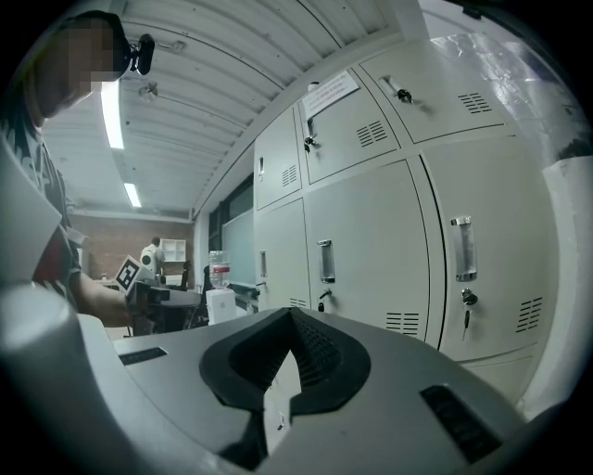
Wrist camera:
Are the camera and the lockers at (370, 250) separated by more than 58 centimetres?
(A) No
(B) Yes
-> A
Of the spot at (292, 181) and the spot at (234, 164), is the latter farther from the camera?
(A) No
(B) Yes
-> B
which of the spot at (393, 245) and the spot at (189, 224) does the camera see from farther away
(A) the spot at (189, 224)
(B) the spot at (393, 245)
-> A
